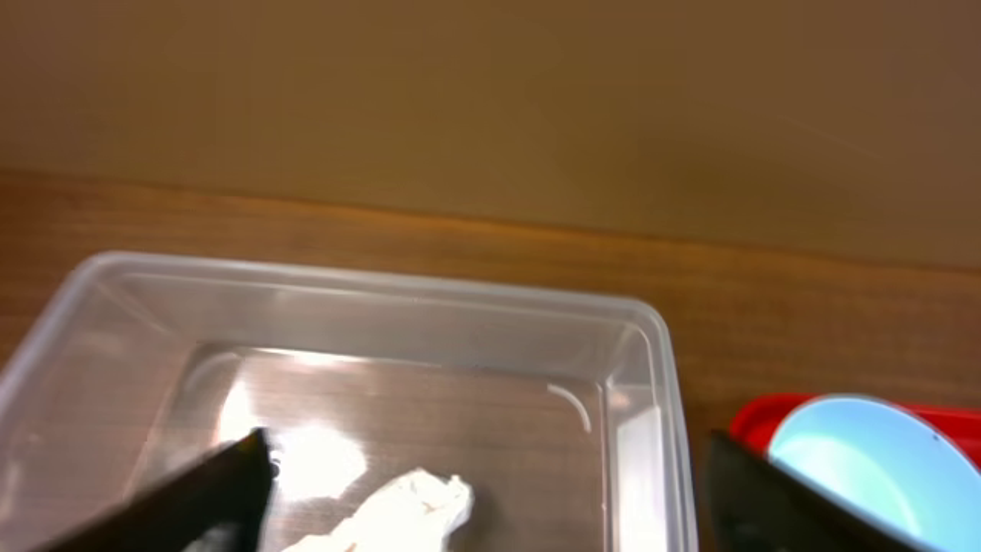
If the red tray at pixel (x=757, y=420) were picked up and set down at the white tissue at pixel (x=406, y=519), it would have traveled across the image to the left.
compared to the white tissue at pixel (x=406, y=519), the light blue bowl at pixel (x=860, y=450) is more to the right in this shot.
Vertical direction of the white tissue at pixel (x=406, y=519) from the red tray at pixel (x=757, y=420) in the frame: down
